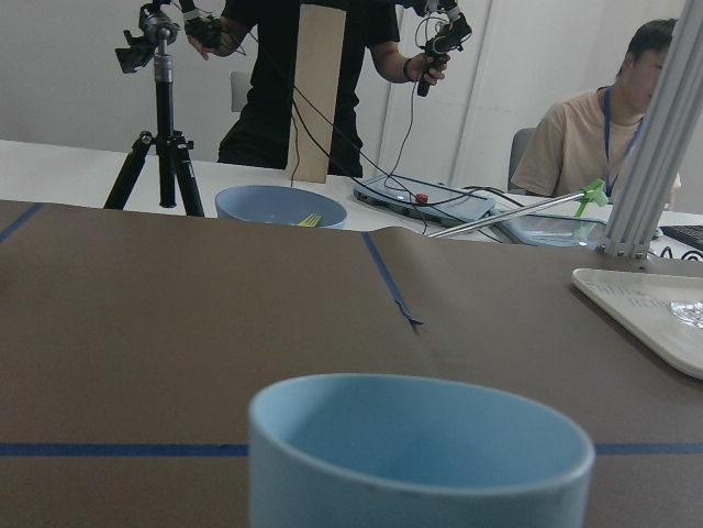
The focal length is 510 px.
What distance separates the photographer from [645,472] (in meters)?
0.349

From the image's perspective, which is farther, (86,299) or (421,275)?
(421,275)

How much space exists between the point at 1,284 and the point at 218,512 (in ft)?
1.006

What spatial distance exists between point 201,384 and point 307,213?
0.500m

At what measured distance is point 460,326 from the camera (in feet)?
1.636

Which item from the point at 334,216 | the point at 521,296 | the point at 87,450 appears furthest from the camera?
the point at 334,216

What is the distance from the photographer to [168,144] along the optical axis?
65.7cm

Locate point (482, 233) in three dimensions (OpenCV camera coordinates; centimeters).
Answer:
(26.7, -6.8, 104.3)

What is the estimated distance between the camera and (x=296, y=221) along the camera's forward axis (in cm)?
83.0

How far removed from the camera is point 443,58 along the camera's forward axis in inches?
52.34

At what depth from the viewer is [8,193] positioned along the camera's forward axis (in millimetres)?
898

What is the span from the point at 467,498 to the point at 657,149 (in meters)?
0.733

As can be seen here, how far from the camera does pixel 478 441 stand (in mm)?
165

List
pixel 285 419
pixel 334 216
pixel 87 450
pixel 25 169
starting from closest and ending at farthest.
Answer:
pixel 285 419 → pixel 87 450 → pixel 334 216 → pixel 25 169

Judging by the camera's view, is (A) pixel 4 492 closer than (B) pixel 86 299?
Yes

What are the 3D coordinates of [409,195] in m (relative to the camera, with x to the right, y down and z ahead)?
(0.130, -0.163, 1.161)

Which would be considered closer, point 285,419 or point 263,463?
point 263,463

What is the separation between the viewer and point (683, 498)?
0.331 metres

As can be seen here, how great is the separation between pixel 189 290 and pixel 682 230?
4.374ft

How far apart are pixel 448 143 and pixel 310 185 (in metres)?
1.591

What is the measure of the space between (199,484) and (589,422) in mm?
287

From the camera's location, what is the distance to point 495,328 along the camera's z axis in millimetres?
505

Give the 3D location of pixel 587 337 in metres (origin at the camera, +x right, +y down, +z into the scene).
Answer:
(0.238, 0.071, 0.517)
